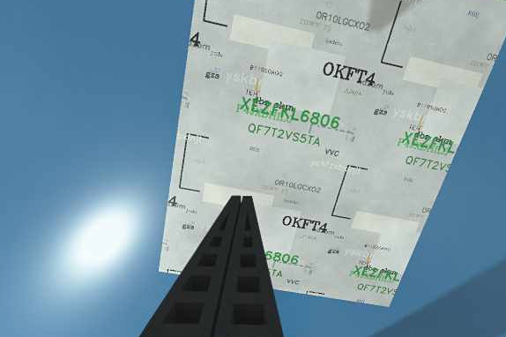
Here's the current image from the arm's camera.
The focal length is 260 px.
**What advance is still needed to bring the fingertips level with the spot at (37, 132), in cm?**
approx. 8.8 cm

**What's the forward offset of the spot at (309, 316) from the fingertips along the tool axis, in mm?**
approx. 88 mm

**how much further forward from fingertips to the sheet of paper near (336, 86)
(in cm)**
approx. 9.6 cm

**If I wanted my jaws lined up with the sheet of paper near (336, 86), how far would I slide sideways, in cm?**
5.9 cm right

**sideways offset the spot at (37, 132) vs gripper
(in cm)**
15.7 cm left

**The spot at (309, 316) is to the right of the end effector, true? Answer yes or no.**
yes

